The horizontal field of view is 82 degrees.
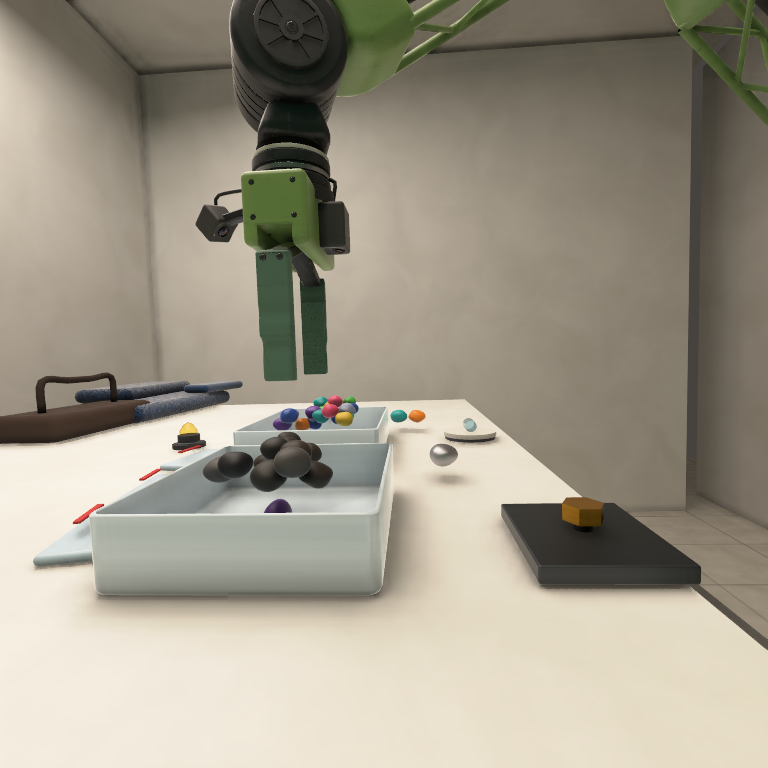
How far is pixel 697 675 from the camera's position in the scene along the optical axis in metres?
0.221

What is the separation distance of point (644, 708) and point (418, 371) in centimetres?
225.7

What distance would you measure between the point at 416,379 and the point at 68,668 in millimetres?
2246

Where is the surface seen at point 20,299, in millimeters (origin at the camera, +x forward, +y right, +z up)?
(1652, -1373, 319)

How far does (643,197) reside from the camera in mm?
2314

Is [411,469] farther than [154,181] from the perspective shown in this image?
No

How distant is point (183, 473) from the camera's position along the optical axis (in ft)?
1.438

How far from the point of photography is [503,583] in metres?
0.315

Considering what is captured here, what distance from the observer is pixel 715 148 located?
2422 millimetres

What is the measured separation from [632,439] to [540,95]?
1908 mm

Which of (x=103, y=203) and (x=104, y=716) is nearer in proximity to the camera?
(x=104, y=716)

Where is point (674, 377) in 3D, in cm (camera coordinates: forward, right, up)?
(236.6, 157.1, 3.5)

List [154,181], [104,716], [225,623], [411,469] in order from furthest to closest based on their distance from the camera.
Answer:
[154,181] → [411,469] → [225,623] → [104,716]

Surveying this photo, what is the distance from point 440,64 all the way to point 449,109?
237 millimetres

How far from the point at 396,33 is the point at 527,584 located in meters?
0.434

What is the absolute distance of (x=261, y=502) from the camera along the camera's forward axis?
0.497 meters

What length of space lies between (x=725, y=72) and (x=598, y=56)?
7.520 ft

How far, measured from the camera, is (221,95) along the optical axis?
2410 mm

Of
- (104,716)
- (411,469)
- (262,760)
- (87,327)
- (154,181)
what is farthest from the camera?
(154,181)

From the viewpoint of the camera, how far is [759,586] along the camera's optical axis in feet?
5.373

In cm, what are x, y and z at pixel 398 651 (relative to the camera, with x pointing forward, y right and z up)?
(24.6, 0.8, -15.1)

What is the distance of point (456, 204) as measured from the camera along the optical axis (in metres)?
2.374
